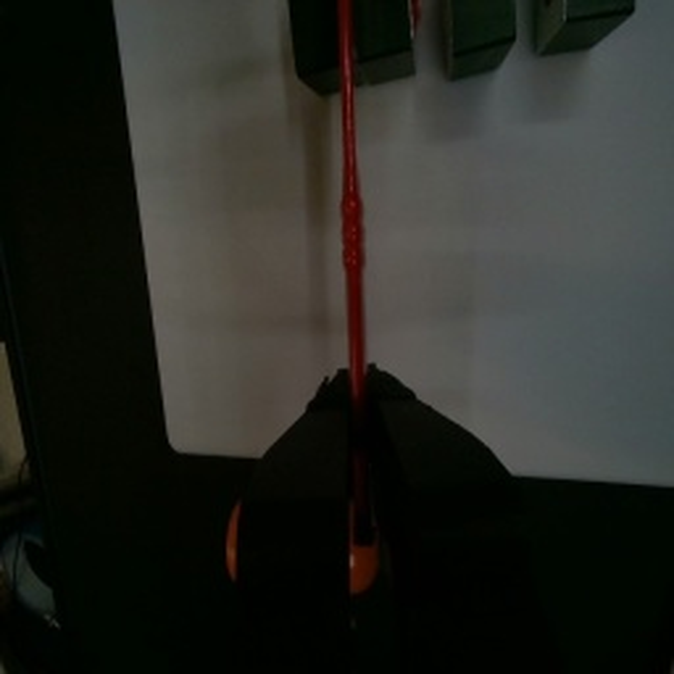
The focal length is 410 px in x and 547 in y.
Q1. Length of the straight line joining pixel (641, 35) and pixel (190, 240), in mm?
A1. 219 mm

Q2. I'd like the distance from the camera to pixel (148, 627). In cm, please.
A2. 28.9 cm

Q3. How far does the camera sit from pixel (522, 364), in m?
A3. 0.199 m

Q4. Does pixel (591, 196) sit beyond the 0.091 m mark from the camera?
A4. Yes

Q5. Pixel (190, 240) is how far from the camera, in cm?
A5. 22.6 cm

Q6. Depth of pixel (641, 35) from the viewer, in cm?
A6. 16.5 cm

